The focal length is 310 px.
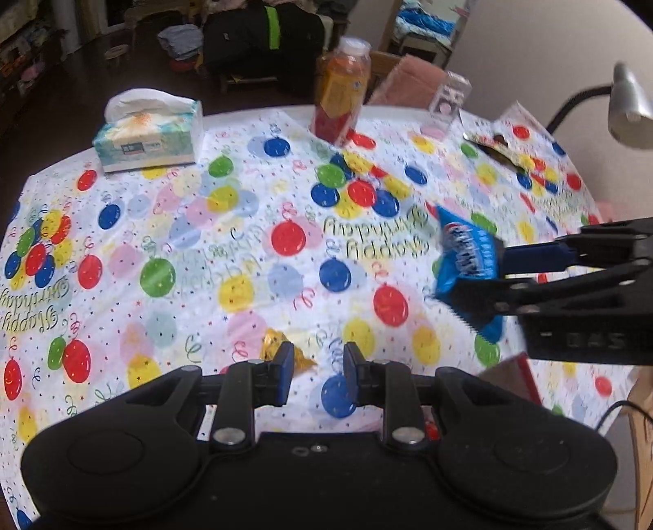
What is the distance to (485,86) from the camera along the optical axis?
0.81 m

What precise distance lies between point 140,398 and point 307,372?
0.24 metres

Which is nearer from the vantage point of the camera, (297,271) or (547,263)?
(547,263)

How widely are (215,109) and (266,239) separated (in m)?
1.61

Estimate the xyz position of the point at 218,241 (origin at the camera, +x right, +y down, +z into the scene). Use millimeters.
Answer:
(-123, -43, 350)

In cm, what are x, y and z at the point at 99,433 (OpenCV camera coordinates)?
(-5.2, 3.6, 5.0)

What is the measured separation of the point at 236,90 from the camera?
1.65 m

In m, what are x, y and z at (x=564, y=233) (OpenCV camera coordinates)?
(0.504, -0.090, 0.474)

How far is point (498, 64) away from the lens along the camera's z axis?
715mm

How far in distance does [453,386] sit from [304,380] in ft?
0.75

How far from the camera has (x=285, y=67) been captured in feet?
4.90

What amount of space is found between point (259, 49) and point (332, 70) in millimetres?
1454

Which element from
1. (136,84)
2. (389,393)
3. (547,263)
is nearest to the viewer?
(389,393)

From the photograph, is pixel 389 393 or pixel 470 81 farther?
pixel 470 81

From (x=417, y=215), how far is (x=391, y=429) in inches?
15.03

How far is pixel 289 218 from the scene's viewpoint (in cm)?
38.2

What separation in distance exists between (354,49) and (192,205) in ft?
1.00

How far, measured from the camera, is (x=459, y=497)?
40 millimetres

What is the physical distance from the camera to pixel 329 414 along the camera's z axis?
0.28 meters

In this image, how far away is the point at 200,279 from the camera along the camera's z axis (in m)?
0.32

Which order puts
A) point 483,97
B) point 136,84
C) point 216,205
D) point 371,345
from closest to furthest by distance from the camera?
1. point 371,345
2. point 216,205
3. point 483,97
4. point 136,84

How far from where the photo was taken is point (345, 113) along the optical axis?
15.81 inches

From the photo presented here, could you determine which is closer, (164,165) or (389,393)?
(389,393)
